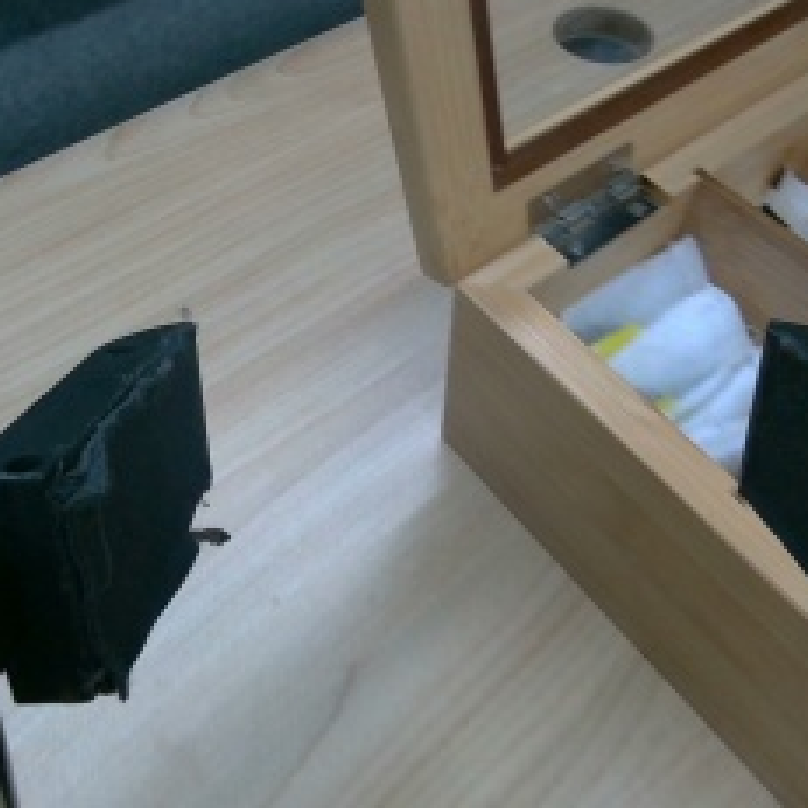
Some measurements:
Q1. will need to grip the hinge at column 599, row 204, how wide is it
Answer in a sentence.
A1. The true width of the hinge at column 599, row 204 is 1.8 centimeters.

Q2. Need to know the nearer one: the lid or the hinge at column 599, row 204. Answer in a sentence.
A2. In the comparison between the lid and the hinge at column 599, row 204, the closer to the camera is the hinge.

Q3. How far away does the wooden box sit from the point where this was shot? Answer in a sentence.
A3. The camera's distance to the wooden box comes out to 22.4 centimeters.

